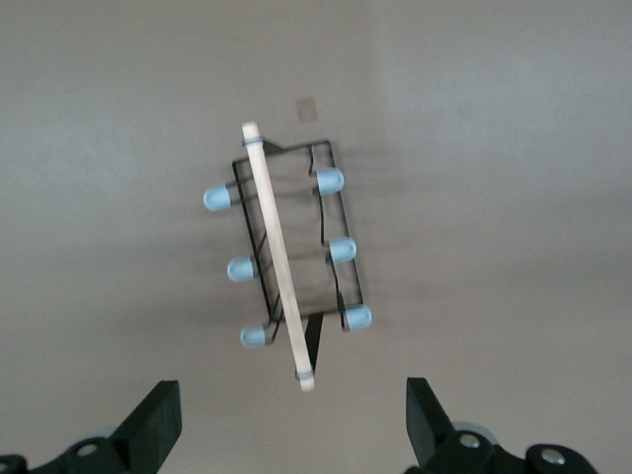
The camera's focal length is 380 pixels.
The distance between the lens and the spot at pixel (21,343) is 56.8 cm.
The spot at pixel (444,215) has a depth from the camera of 50.0 cm.
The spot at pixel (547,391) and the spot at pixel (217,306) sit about 48.0 cm from each other.
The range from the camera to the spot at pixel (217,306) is 54.0 cm.
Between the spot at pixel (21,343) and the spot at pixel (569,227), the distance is 79.3 cm.
